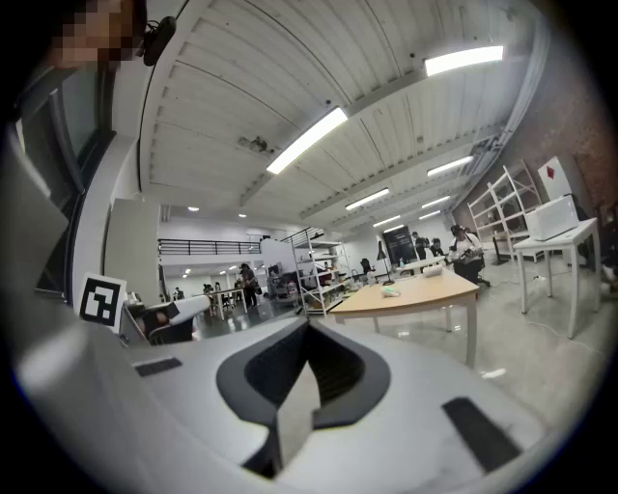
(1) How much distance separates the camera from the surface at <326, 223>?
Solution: 5.6 metres
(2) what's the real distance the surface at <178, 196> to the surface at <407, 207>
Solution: 6.9 metres
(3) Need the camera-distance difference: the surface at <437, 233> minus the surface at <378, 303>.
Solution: 3.5 metres
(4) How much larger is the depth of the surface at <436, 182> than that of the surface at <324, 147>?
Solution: 1.5 metres
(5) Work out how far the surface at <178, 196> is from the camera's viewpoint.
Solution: 2.3 metres
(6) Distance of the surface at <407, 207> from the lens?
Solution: 4.8 metres
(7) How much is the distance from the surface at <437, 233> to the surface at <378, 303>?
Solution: 5.7 metres
